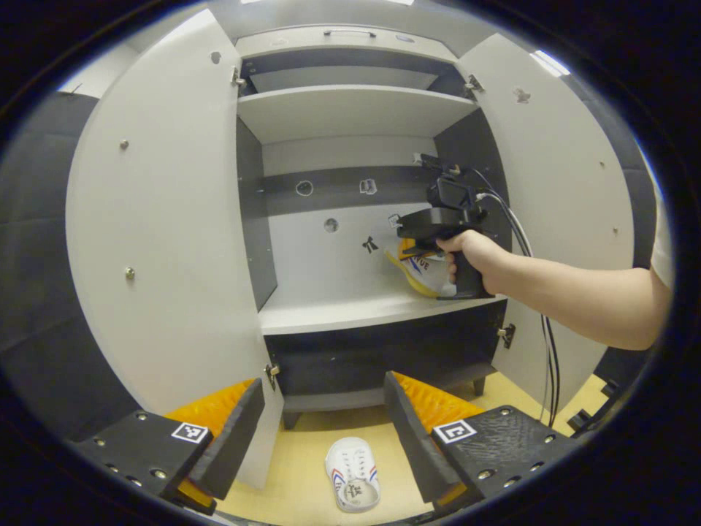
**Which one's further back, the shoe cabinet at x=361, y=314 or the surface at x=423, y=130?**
the surface at x=423, y=130

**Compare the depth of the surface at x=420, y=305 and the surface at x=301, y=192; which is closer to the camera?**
the surface at x=420, y=305

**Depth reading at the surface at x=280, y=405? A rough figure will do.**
14 inches

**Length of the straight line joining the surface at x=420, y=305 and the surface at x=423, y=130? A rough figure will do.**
21 inches

